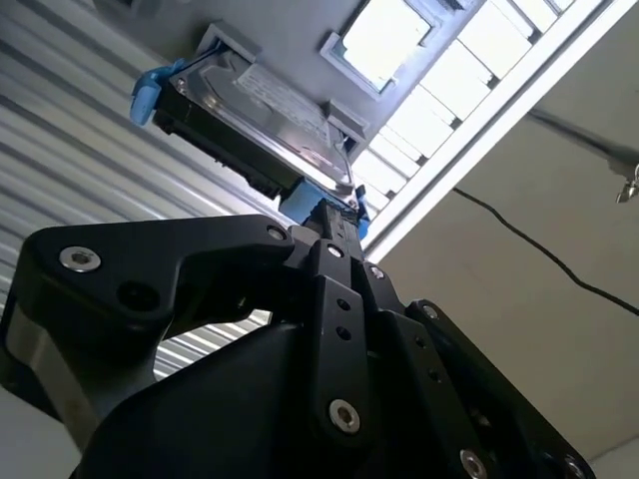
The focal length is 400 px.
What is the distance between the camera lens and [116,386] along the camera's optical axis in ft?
0.215

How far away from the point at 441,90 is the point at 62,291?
0.997 ft

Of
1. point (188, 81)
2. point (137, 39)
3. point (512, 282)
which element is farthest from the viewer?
point (512, 282)

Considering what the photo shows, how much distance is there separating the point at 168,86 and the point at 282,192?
0.208ft

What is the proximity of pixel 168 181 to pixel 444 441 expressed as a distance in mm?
326

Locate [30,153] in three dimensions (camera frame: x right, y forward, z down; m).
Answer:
(-0.242, 0.329, -0.071)

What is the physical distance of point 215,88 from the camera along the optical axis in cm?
17.4

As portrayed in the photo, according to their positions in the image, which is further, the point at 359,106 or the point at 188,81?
the point at 359,106

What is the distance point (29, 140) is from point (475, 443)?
0.386 m

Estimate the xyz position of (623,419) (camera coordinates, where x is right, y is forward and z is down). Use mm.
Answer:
(1064, 1363, 634)

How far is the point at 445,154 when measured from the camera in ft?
1.092

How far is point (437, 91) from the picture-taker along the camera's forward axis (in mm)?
306

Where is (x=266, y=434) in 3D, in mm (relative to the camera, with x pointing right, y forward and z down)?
(-8, 65, 32)

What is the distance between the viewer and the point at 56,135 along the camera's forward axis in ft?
1.054

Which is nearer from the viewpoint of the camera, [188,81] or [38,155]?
[188,81]

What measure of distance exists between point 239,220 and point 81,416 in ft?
0.199

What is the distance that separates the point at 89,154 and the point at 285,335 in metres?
0.318

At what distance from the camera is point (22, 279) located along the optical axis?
69 millimetres

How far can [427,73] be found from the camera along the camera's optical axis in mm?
297

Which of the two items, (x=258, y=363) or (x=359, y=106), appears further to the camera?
(x=359, y=106)

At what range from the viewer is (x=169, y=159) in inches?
13.12

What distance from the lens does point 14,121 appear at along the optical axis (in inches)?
12.42

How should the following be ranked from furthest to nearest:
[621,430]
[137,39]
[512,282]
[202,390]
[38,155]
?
[621,430]
[512,282]
[38,155]
[137,39]
[202,390]
